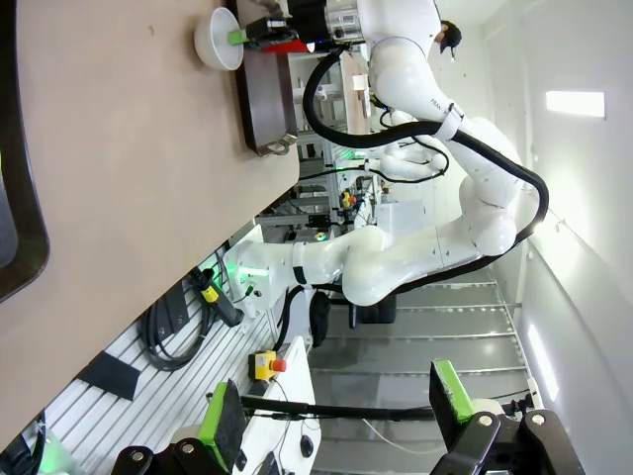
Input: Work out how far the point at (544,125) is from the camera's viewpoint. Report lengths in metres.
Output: 2.94
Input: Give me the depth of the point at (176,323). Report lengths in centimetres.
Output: 65
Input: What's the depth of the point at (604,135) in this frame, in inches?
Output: 78
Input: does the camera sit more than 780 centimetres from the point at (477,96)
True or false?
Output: False.
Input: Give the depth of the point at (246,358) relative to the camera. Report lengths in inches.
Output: 37
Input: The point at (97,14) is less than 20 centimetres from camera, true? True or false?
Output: False.
